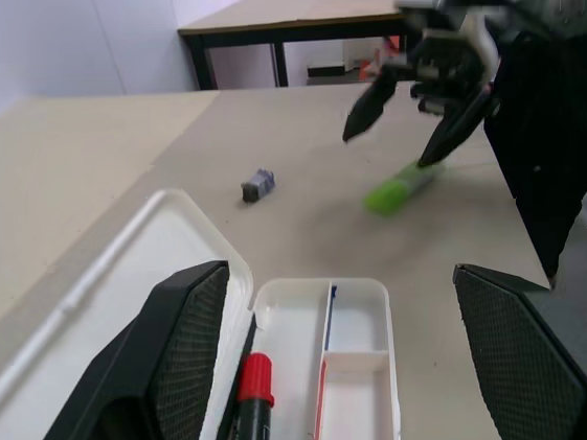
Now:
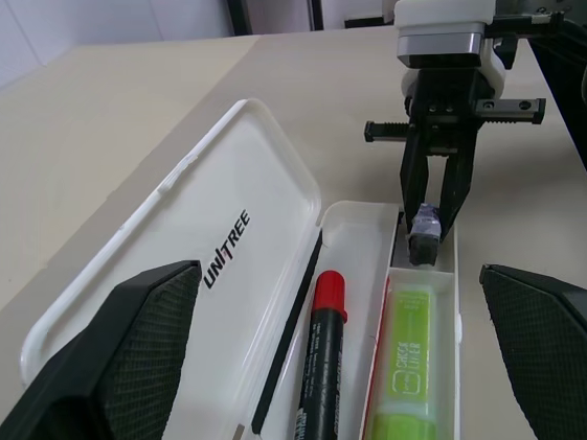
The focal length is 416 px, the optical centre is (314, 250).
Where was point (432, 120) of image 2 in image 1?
moved
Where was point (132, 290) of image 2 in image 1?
on the gripper
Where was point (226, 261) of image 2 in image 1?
hidden
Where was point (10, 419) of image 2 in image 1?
on the gripper
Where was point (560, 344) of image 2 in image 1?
on the gripper
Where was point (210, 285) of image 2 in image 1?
hidden
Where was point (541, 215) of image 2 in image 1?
hidden
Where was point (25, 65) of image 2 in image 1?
out of view
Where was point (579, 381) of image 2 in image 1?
on the gripper
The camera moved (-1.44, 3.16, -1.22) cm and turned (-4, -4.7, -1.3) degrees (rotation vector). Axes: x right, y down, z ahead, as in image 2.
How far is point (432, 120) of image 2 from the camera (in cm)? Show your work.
Same point in image 1: it moved, so can't triangulate
Depth by eye ≈ 25.3 cm
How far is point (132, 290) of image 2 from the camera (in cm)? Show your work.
Same point in image 1: it moves with the camera, so can't triangulate
Depth by eye ≈ 7.5 cm
